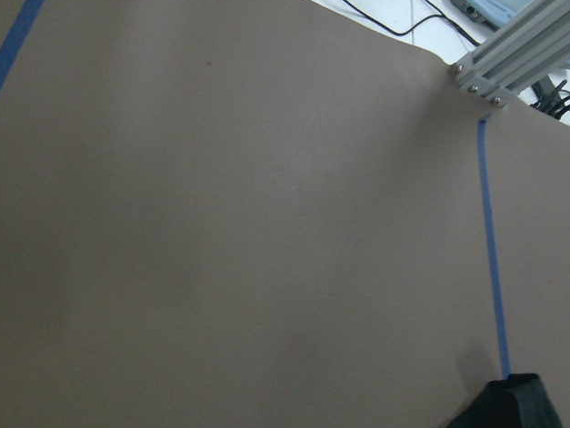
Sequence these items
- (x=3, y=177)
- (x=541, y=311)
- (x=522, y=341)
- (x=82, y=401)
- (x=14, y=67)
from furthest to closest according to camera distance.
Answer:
(x=541, y=311) → (x=522, y=341) → (x=14, y=67) → (x=3, y=177) → (x=82, y=401)

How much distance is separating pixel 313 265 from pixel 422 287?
94mm

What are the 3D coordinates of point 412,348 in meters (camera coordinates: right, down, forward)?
(0.091, 0.096, 0.302)

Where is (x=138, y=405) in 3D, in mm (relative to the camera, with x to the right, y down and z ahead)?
(-78, 103, 225)

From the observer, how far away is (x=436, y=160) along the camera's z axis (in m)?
0.388

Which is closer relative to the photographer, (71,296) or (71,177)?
(71,296)

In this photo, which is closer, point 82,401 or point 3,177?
point 82,401

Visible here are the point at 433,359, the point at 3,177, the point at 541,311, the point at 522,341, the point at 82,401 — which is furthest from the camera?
the point at 541,311

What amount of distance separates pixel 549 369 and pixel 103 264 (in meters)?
0.358

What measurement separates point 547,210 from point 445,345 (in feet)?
0.706

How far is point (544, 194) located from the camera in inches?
17.31

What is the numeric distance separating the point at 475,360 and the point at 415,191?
0.465 feet

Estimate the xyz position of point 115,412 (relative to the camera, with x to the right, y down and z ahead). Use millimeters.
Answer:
(-88, 104, 220)

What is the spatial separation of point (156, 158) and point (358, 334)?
0.180 m

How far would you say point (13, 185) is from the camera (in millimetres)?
237

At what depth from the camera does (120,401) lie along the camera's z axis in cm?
22.3

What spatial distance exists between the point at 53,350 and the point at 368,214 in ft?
0.753

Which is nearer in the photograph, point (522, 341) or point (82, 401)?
point (82, 401)

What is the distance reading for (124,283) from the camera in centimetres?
24.3

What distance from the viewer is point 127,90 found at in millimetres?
285

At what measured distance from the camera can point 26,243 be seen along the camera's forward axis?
0.230 m

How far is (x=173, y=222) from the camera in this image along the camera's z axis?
26.8 centimetres

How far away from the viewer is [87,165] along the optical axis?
0.257 meters
